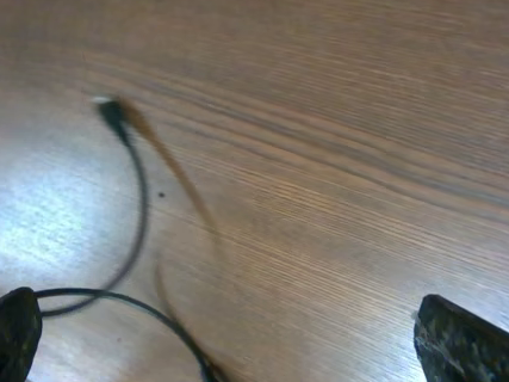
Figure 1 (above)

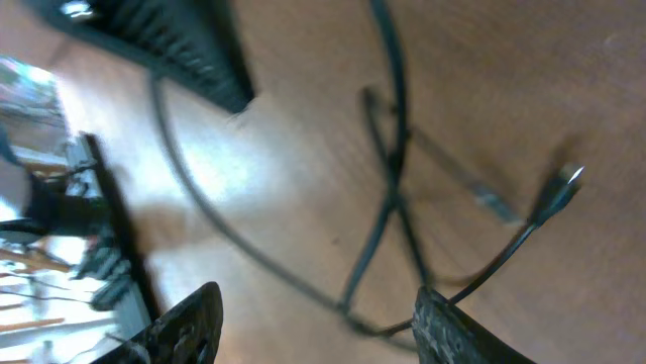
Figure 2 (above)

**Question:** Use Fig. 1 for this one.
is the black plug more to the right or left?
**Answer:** left

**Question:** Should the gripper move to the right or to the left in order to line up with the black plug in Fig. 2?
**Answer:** right

